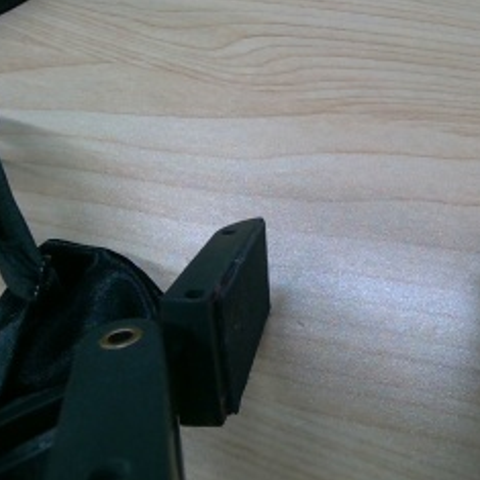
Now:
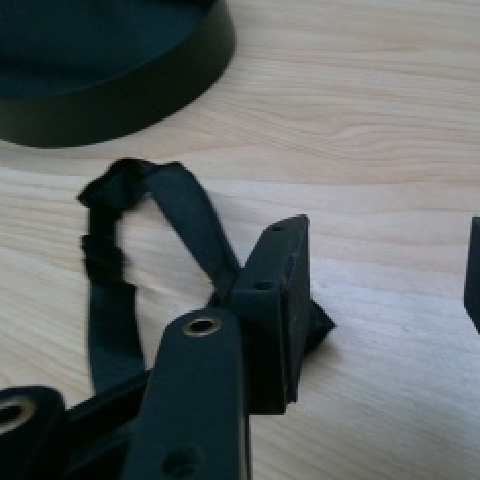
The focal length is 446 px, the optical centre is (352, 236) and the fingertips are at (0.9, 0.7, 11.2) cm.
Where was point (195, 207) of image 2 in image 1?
out of view
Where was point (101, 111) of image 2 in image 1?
out of view
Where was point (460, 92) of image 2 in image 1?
out of view
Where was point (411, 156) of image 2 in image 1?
[323, 79]
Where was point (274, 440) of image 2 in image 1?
out of view
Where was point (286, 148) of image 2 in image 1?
[153, 67]
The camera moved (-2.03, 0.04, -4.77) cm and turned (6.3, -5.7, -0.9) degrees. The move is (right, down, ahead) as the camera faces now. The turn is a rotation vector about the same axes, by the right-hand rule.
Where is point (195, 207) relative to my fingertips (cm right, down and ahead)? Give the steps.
Same point in image 1: out of view, so can't triangulate
Depth by eye ≈ 14.7 cm
Right of the camera = (x − centre x) × depth ÷ focal length = (195 − 352) × 14.7 ÷ 446 = -5.2 cm
Down from the camera = (y − centre y) × depth ÷ focal length = (207 − 236) × 14.7 ÷ 446 = -1.0 cm
From the fingertips = (right, down, depth) − fingertips = (-5.2, -1.0, 14.7) − (0.9, 0.7, 11.2) = (-6.1, -1.7, 3.5) cm
Is that point where the fingertips would close? no
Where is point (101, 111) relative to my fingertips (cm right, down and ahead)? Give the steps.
Same point in image 1: out of view, so can't triangulate
Depth by eye ≈ 20.6 cm
Right of the camera = (x − centre x) × depth ÷ focal length = (101 − 352) × 20.6 ÷ 446 = -11.6 cm
Down from the camera = (y − centre y) × depth ÷ focal length = (111 − 236) × 20.6 ÷ 446 = -5.8 cm
From the fingertips = (right, down, depth) − fingertips = (-11.6, -5.8, 20.6) − (0.9, 0.7, 11.2) = (-12.5, -6.5, 9.4) cm
Is that point where the fingertips would close? no
